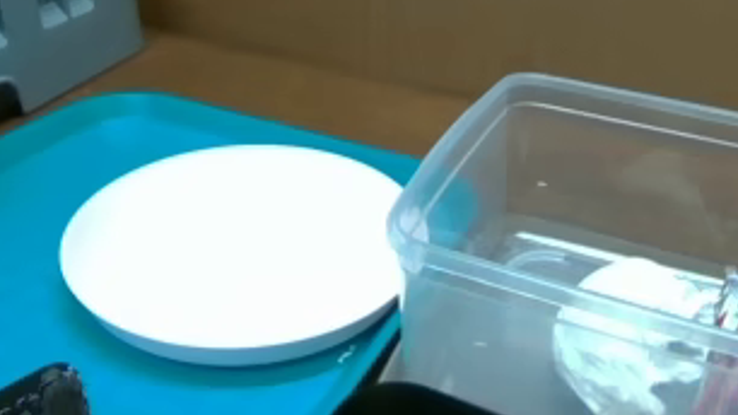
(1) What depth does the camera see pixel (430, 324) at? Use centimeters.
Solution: 31.5 cm
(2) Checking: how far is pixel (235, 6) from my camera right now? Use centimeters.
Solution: 72.3 cm
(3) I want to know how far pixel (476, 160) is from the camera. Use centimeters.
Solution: 36.7 cm
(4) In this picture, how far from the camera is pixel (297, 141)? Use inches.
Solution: 21.5 in
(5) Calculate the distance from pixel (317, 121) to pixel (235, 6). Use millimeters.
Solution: 186 mm
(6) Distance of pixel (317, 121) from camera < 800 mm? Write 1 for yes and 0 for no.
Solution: 1
